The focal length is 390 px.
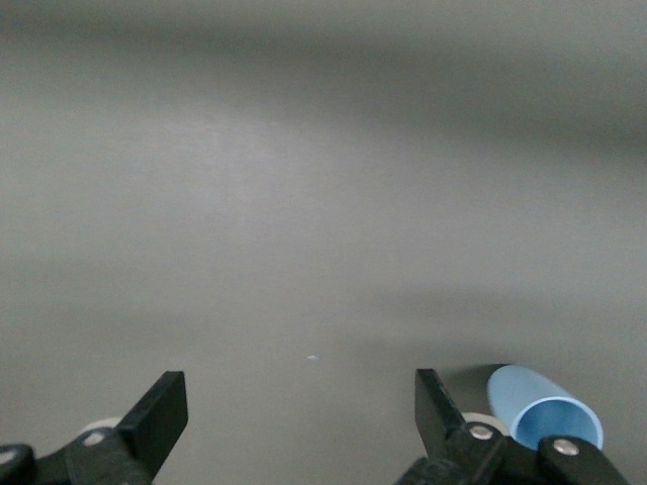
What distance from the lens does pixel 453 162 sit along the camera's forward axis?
437 mm

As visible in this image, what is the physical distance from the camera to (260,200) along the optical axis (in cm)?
45.5

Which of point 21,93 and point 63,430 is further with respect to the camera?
point 63,430

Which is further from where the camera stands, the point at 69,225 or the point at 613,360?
the point at 69,225

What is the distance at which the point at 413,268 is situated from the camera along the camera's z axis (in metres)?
0.451

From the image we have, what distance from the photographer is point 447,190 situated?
1.445 feet

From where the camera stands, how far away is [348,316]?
1.513 feet

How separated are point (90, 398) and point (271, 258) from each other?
0.298 meters

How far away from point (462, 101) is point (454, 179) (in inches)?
3.37

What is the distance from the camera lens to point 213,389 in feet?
1.576

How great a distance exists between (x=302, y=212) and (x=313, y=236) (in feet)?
0.101

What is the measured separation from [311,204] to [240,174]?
0.091 m

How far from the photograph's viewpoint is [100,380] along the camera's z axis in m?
0.490

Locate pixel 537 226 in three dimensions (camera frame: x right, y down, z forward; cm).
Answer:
(23.6, -2.2, 43.7)

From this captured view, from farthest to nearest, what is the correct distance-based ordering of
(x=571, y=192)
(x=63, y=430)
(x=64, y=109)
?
1. (x=63, y=430)
2. (x=64, y=109)
3. (x=571, y=192)

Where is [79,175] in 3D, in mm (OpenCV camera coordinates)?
(-297, -86, 467)

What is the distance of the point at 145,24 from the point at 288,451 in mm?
535

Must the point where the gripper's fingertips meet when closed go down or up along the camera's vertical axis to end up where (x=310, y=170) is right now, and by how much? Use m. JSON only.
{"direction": "up", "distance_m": 0.150}

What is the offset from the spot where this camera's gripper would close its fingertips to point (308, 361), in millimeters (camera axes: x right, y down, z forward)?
(-11, 75, 305)

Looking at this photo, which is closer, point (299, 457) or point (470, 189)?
point (470, 189)

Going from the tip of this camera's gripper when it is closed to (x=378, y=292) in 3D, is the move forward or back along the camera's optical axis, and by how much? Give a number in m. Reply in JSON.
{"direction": "forward", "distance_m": 0.292}

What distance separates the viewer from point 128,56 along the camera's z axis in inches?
17.76

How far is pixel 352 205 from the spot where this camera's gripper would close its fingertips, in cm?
30.8

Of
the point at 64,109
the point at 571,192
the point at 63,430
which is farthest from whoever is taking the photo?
the point at 63,430

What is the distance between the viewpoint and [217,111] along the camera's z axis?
45.0cm

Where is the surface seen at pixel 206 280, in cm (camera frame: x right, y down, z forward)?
(-14.3, 4.0, 46.8)

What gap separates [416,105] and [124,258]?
1.267ft
